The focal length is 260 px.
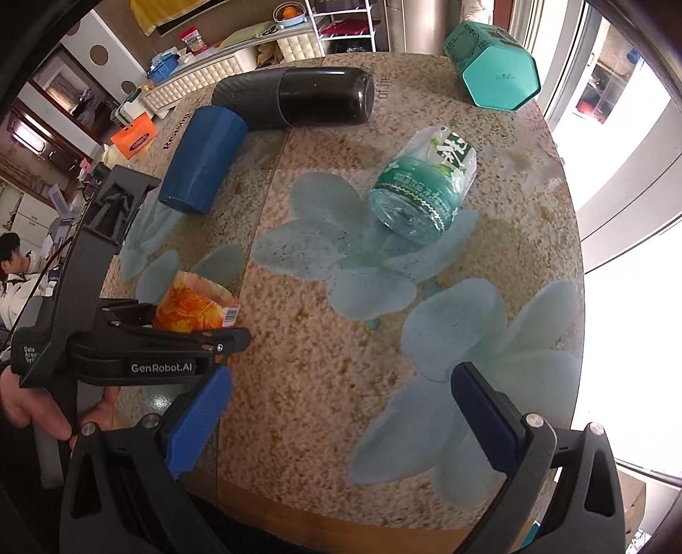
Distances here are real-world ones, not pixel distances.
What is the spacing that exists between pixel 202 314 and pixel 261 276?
0.074m

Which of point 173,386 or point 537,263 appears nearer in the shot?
point 537,263

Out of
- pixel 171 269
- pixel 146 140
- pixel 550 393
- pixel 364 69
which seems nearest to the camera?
pixel 550 393

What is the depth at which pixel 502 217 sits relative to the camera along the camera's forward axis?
7.89 inches

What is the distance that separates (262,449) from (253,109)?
33.6 cm

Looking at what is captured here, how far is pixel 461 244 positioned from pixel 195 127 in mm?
294

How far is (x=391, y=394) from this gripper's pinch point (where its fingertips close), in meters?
0.081

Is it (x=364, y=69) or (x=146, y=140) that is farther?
(x=146, y=140)

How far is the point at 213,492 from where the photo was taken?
187mm

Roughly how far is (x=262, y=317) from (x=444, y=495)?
22.4 cm

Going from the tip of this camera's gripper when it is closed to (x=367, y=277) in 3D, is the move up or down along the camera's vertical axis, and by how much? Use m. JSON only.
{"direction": "up", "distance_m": 0.046}

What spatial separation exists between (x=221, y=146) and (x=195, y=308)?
180 millimetres

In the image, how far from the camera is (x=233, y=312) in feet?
0.623

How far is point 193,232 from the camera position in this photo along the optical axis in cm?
25.8

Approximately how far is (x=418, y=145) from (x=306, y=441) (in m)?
0.247

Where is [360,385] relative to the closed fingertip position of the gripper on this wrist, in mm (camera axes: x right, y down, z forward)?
(12, 38, 63)

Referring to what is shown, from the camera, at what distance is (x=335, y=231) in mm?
225

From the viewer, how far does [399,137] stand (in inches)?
9.34

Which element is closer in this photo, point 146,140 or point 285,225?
point 285,225

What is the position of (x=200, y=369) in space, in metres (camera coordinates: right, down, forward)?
(-0.079, 0.044, 0.124)

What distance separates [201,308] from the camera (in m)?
0.164

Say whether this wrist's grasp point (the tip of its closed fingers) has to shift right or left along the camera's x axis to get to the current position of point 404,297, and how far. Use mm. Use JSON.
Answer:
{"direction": "right", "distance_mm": 47}

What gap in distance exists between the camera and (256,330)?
0.713 ft

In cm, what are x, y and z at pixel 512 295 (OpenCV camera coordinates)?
(14.1, 0.6, 18.5)

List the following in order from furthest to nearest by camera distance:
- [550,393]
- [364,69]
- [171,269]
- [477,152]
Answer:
[364,69]
[171,269]
[477,152]
[550,393]

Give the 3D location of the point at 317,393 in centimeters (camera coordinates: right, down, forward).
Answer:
(-2.1, 8.4, 19.6)

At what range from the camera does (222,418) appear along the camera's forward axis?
0.204 meters
